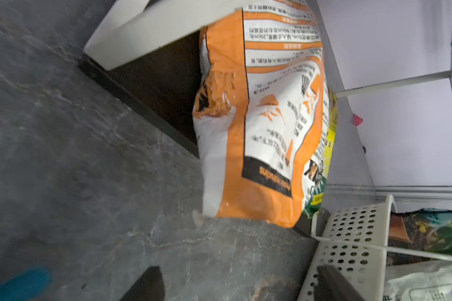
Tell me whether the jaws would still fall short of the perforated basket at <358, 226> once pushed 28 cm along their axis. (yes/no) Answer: no
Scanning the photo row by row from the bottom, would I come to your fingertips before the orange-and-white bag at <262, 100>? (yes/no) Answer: yes
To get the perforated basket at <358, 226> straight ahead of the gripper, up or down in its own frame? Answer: down
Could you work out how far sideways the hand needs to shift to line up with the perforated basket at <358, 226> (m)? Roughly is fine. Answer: right by 0.16 m
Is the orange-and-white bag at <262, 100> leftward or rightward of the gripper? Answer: right
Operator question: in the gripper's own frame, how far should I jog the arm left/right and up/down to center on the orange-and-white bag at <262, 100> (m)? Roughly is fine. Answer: right by 0.01 m and up by 0.05 m
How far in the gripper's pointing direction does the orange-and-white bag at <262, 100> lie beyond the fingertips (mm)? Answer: about 53 mm
